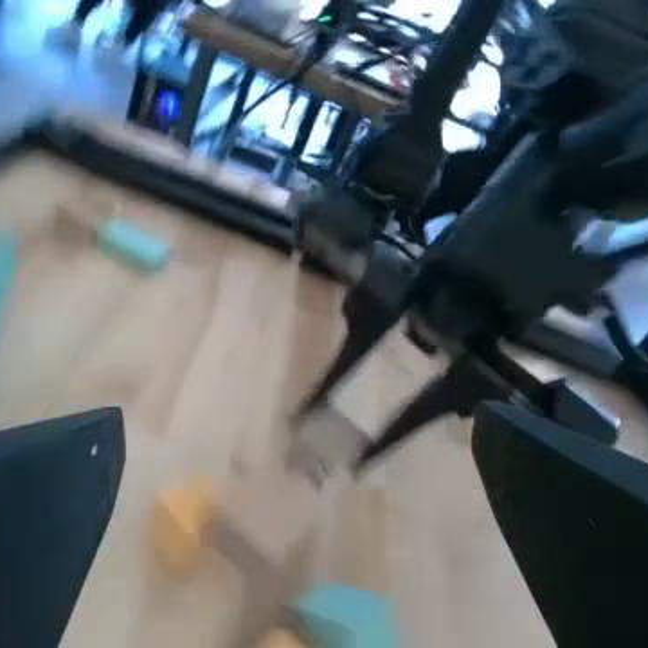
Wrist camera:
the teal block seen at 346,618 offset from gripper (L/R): Right 3.9 centimetres
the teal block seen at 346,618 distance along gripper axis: 12.5 centimetres
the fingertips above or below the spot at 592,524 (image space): Above
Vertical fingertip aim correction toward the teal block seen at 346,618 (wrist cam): Down
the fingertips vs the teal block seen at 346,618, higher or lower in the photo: Higher
